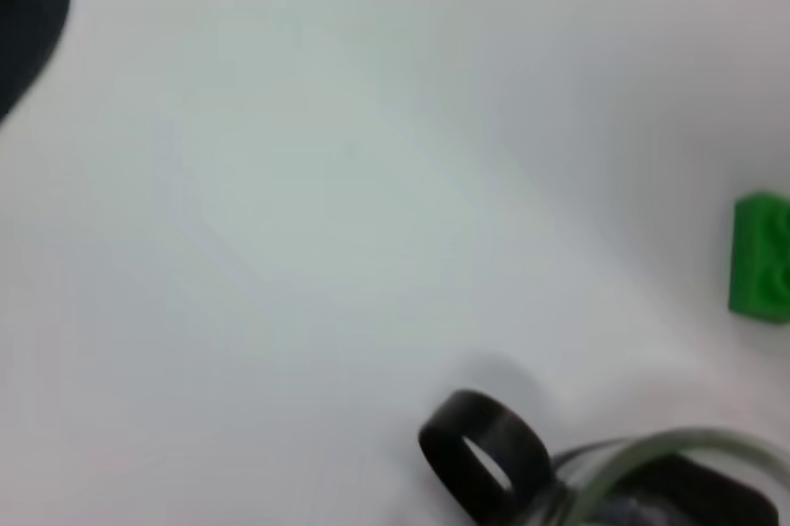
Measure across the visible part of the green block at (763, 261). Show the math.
True size ≈ 3.4 cm
Endpoints: (763, 193), (763, 319)
Size in pixels = 319 - 193 = 126 px
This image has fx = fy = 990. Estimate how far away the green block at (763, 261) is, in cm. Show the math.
Distance from the camera = focal length × true size / size in pixels = 990 × 3.4 / 126 = 26.7 cm
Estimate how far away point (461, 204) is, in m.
0.251
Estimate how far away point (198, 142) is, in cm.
24.0
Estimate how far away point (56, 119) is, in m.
0.233
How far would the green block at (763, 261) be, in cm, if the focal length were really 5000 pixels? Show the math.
Distance from the camera = focal length × true size / size in pixels = 5000 × 3.4 / 126 = 134.9 cm
